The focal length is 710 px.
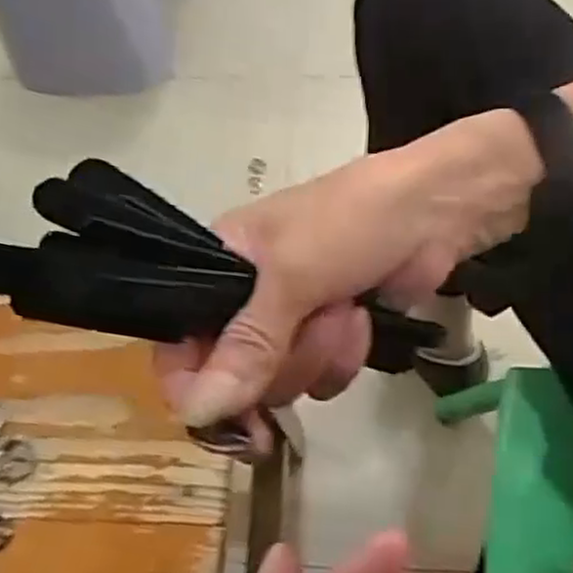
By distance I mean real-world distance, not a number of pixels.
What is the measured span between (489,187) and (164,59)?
783mm

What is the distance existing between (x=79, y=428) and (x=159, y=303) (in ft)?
0.534

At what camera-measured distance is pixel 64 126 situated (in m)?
1.037

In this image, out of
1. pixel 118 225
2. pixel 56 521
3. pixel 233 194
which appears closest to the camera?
pixel 118 225

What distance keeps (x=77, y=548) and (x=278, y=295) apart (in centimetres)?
19.5

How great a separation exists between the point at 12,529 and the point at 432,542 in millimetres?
449

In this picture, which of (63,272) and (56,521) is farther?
(56,521)

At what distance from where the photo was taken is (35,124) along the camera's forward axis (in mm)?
1044

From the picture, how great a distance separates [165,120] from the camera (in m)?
1.028

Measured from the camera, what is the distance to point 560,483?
1.507 ft

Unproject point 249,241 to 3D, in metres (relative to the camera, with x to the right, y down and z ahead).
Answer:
(-0.013, -0.017, 0.258)

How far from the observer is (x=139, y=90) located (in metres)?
0.996

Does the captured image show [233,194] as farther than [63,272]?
Yes

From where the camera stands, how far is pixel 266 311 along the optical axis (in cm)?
23.8

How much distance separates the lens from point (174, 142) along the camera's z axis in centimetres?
104.9

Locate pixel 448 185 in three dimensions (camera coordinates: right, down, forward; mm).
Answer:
(59, -37, 251)

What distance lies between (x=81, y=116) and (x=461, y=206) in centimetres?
87.7

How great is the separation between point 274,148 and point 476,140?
0.810 meters

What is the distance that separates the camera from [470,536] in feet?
2.318

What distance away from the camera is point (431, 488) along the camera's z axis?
2.391 feet

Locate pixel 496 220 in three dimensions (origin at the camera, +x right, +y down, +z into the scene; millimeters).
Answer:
(80, -26, 265)

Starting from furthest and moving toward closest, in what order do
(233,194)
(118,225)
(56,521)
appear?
(233,194) > (56,521) > (118,225)

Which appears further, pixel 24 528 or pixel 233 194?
pixel 233 194
